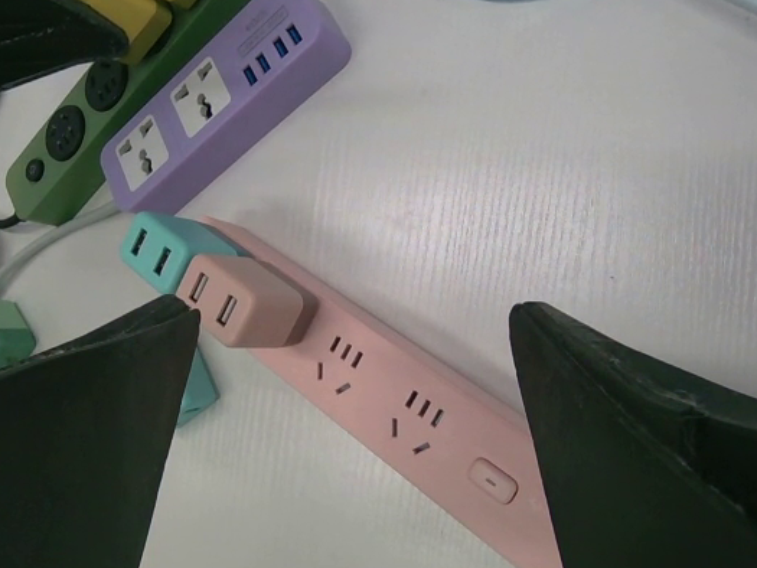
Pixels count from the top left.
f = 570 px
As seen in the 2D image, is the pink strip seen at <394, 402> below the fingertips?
yes
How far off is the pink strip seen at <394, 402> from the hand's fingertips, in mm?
roughly 97 millimeters
